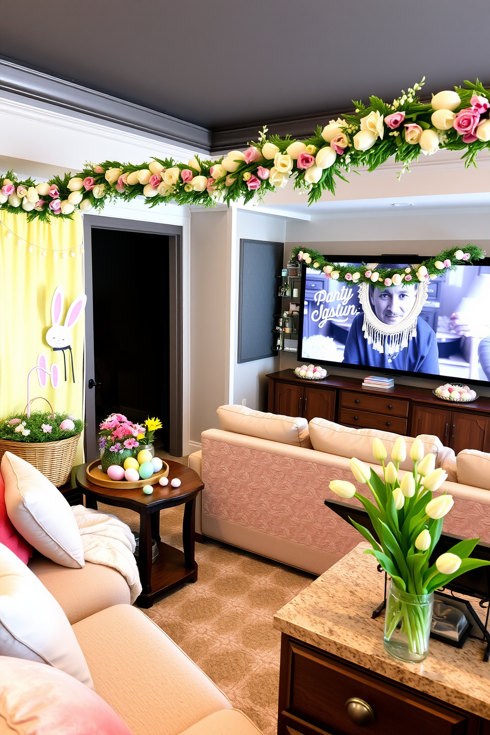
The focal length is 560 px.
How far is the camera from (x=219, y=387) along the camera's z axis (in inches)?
207

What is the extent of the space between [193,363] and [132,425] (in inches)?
88.4

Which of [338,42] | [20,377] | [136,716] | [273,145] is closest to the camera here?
[136,716]

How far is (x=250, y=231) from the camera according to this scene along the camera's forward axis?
5.38 metres

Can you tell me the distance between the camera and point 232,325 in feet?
16.9

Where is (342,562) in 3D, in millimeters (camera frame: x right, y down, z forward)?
(301, 602, 1722)

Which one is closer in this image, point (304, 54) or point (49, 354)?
point (304, 54)

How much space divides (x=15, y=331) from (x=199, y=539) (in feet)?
5.94

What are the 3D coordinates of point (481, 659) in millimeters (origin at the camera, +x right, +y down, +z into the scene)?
(548, 675, 1290)

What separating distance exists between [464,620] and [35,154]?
10.5 ft

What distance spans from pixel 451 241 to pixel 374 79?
226cm

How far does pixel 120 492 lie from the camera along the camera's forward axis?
114 inches

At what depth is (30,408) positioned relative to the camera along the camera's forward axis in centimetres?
376

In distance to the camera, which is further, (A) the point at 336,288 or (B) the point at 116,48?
(A) the point at 336,288

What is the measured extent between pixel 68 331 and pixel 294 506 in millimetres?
1966

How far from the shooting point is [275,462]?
123 inches

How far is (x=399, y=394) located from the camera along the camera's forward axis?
16.3 feet

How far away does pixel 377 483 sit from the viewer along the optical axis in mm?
1414

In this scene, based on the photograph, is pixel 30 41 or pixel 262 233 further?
pixel 262 233

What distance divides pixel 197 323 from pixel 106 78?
2432mm

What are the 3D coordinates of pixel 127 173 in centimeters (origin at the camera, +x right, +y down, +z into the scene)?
(-56, -92, 264)

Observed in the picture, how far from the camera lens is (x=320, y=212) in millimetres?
5621

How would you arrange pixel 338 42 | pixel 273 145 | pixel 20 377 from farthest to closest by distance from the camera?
1. pixel 20 377
2. pixel 338 42
3. pixel 273 145
